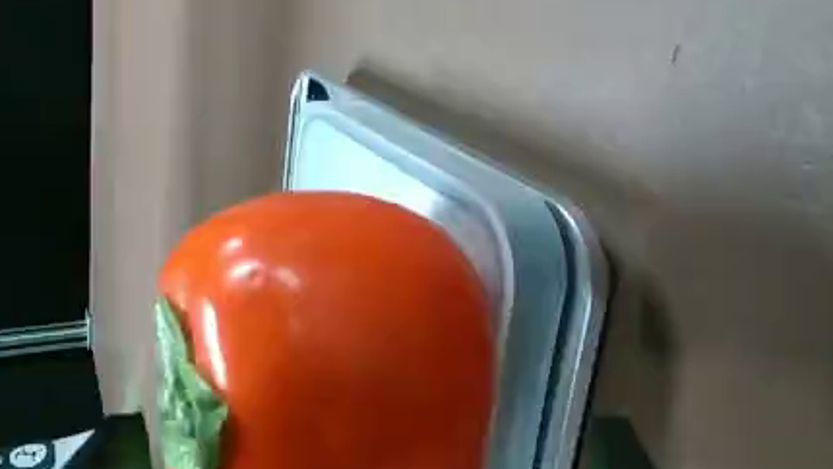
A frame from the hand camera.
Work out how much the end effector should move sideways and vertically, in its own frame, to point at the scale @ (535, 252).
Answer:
Right 3.5 centimeters / up 3.3 centimeters.
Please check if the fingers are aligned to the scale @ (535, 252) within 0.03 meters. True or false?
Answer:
False.
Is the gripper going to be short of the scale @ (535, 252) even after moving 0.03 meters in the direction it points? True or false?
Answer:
False.
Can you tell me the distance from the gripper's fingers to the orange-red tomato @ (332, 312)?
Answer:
Approx. 3.5 centimeters.
